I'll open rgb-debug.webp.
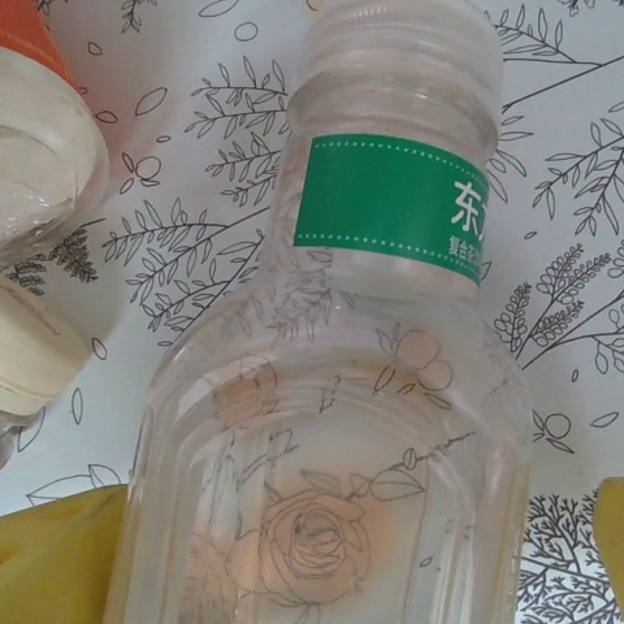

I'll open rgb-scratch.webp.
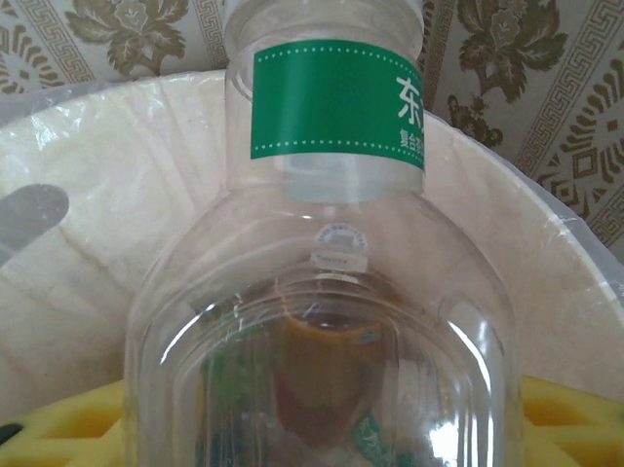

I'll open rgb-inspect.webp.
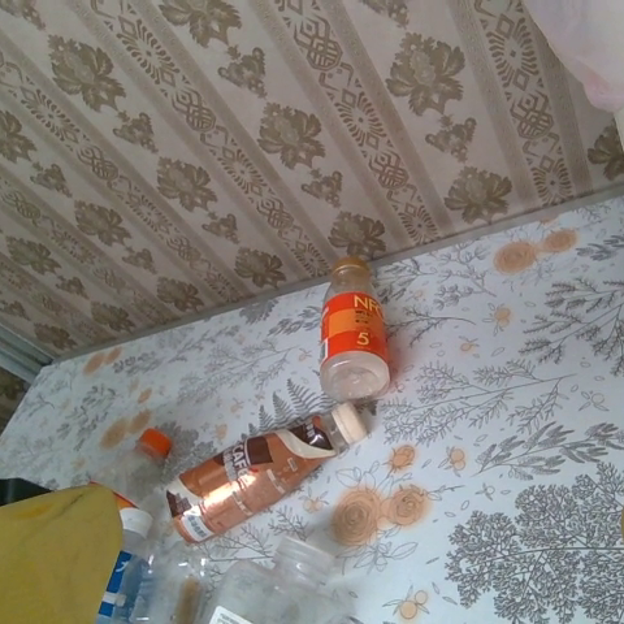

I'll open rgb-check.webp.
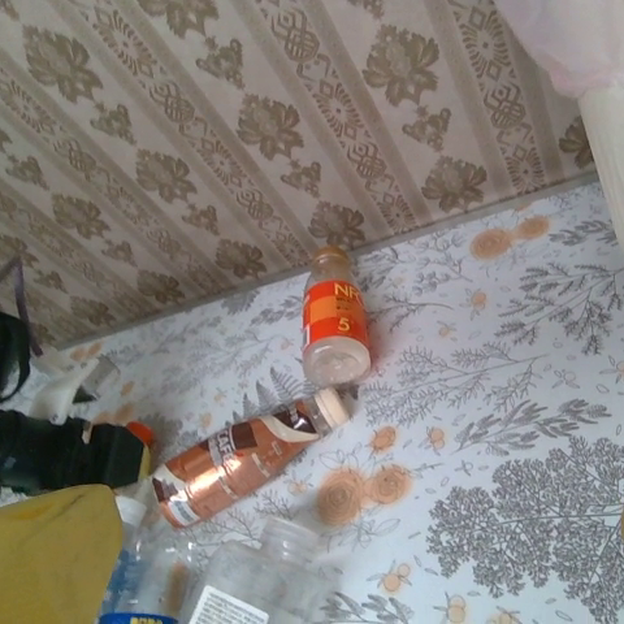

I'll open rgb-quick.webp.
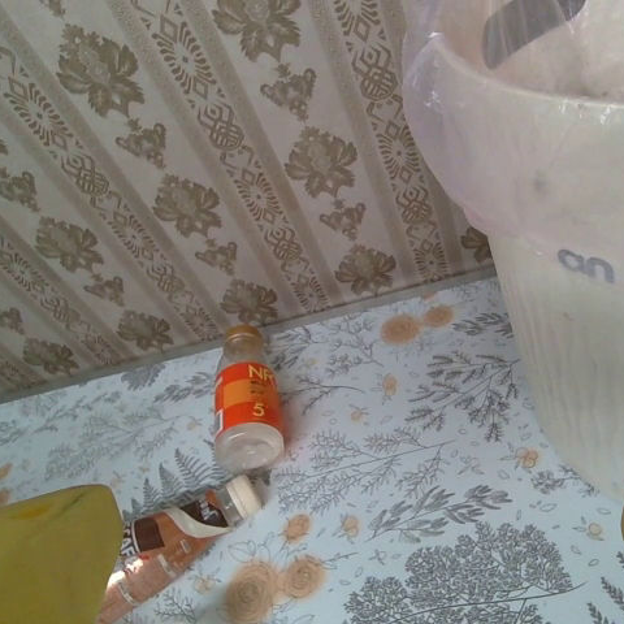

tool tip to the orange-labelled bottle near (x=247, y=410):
35.0cm
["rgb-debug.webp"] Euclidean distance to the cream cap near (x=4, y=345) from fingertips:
7.9cm
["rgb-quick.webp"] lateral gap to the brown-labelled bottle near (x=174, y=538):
left 14.4cm
